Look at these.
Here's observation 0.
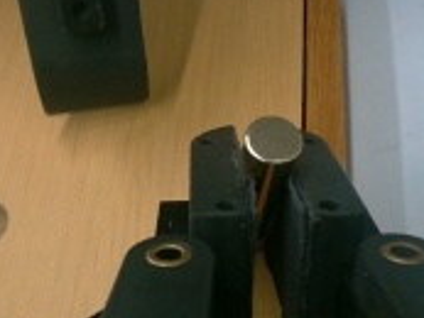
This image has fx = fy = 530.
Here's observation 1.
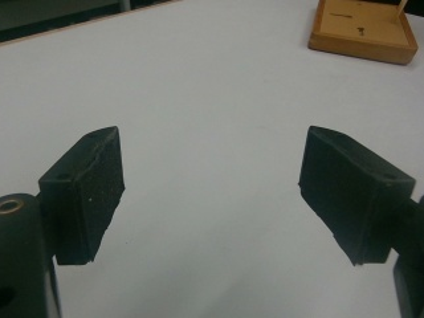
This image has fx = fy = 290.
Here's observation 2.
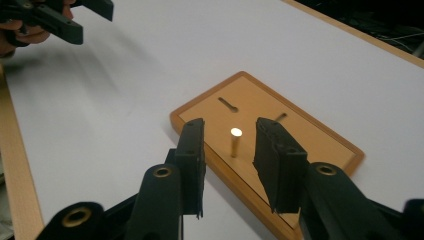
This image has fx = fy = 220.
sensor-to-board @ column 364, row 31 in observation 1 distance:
38.4 centimetres
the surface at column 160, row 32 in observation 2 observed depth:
37.9 centimetres
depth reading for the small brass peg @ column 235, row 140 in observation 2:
19.6 centimetres
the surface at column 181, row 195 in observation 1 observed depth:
19.9 centimetres
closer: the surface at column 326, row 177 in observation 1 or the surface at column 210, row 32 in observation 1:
the surface at column 326, row 177 in observation 1
